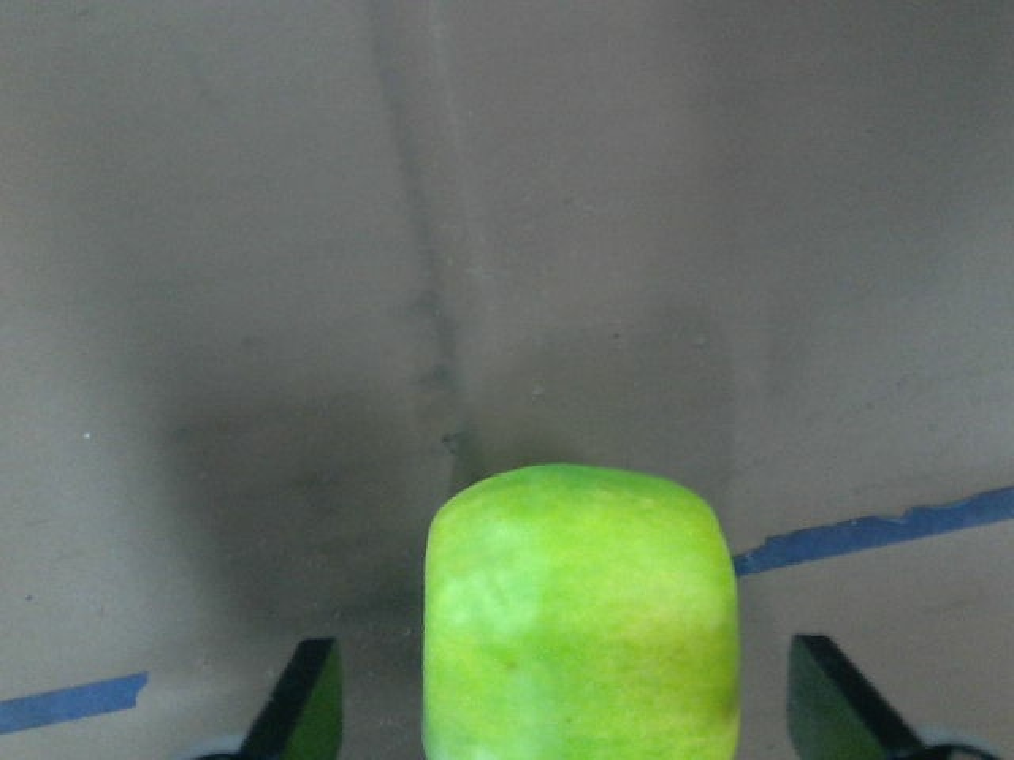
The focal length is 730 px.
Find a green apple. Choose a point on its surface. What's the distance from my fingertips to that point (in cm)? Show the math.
Where the fingertips would meet: at (567, 645), depth ~ 16.0 cm
Green apple: at (582, 629), depth ~ 14.7 cm
Ahead = object depth - fingertip depth = 14.7 - 16.0 = -1.3 cm
Right of the fingertips ~ 0.2 cm
Down from the fingertips ~ -0.8 cm
Straight-line distance = sqrt(ahead**2 + right**2 + down**2) = sqrt((-1.3)**2 + 0.2**2 + (-0.8)**2) = 1.5 cm
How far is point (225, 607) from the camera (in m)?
0.207
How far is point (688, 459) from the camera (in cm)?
20.6
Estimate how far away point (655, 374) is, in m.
0.201
